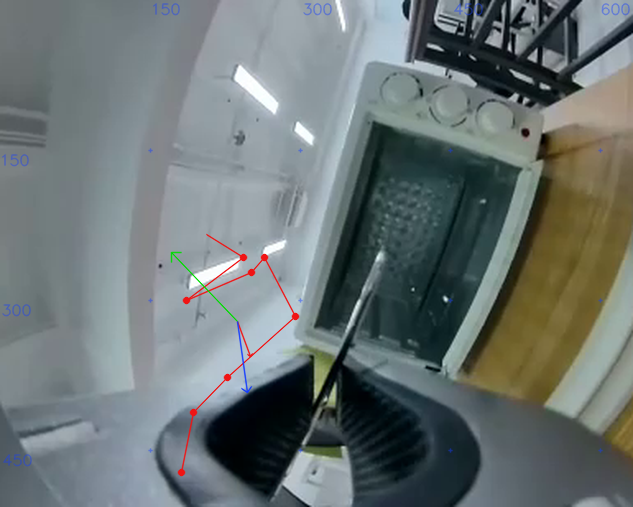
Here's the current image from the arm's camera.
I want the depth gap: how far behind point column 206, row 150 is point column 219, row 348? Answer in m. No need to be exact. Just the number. 0.7
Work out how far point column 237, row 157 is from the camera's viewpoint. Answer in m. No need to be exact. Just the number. 3.9
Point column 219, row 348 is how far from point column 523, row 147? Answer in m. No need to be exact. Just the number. 4.4
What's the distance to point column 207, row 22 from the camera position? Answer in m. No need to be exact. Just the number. 1.0
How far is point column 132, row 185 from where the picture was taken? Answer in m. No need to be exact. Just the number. 1.1
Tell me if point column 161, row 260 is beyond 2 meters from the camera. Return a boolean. true
